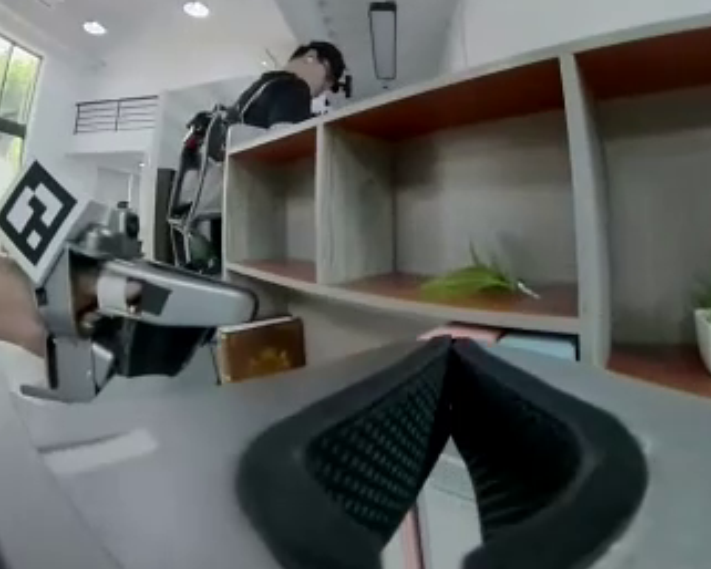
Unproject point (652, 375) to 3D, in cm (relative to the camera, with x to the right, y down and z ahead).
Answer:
(24.0, 9.8, 22.3)

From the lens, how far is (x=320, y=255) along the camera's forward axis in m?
0.424

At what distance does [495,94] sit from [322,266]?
283 mm

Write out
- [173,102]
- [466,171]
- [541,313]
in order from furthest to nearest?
[173,102]
[466,171]
[541,313]

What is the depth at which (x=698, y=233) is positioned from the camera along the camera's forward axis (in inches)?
8.38

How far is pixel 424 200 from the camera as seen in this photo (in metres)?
0.453

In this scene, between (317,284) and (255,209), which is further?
(255,209)

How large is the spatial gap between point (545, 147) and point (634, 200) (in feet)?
0.386

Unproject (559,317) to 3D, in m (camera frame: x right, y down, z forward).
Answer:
(0.147, 0.032, 0.223)

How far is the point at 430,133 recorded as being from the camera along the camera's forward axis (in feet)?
1.393

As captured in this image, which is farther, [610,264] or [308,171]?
[308,171]

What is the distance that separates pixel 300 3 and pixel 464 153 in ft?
8.092

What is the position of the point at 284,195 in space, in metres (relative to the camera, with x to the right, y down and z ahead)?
(-0.155, -0.181, 0.712)

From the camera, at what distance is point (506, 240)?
1.216 ft

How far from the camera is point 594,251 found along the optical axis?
194 millimetres

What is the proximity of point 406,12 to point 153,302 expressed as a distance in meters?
2.880

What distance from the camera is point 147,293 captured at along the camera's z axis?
0.686 feet

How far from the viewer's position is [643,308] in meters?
0.270

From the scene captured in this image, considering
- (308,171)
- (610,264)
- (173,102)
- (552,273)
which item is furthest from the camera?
(173,102)

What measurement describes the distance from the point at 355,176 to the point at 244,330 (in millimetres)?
368

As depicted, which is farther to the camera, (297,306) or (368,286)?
(297,306)

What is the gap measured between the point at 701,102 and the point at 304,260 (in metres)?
0.677

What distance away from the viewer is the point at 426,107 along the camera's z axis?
1.038 feet
